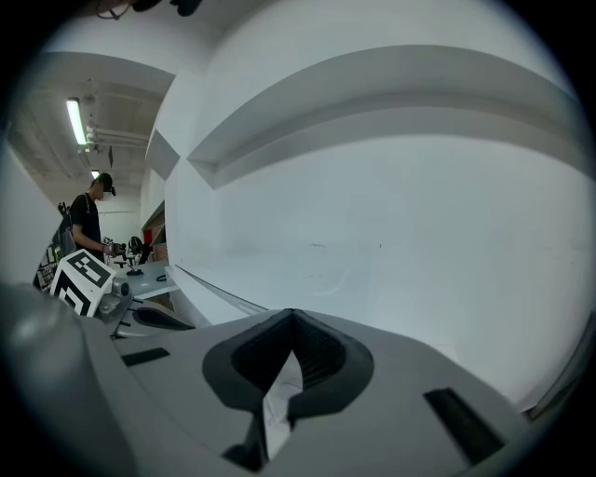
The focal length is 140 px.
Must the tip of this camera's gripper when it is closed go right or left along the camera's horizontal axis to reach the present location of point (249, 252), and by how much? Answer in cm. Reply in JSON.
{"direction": "left", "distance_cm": 19.4}

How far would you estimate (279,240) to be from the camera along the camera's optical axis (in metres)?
0.48

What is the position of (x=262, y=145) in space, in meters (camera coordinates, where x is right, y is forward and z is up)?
(-0.139, 0.487, 0.368)

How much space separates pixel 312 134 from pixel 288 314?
19.18 inches

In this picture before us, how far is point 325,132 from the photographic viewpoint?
0.37 metres

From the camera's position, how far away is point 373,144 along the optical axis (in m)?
0.31

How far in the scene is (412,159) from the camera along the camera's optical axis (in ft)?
0.87

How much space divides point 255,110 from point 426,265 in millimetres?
658

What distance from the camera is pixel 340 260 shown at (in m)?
0.38

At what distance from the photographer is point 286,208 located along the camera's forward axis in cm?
45.9

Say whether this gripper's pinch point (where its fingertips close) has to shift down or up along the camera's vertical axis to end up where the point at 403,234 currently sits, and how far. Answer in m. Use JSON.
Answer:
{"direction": "up", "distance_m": 0.065}

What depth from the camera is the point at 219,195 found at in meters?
0.65

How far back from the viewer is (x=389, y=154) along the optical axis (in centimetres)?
29.2

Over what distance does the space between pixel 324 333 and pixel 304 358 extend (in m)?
0.04

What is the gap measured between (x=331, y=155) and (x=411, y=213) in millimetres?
267

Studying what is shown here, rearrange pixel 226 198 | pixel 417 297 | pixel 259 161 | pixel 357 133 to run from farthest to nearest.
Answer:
pixel 226 198
pixel 259 161
pixel 357 133
pixel 417 297

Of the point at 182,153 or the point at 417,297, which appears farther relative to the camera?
the point at 182,153

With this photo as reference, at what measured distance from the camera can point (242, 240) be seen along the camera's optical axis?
58.3cm

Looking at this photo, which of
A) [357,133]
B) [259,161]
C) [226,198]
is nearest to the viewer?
[357,133]

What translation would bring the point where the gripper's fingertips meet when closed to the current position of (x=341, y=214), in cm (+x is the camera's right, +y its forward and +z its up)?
(12.8, 26.7, 12.0)

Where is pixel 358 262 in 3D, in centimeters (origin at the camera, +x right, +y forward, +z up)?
(16.4, 36.0, -6.3)

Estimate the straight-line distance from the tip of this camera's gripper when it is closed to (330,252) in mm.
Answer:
309

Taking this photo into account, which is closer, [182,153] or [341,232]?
[341,232]

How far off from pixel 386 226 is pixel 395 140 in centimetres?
23.2

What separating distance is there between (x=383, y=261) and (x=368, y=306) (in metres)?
0.14

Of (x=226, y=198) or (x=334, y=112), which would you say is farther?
(x=226, y=198)

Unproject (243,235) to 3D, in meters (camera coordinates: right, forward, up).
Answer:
(-0.229, 0.578, 0.016)
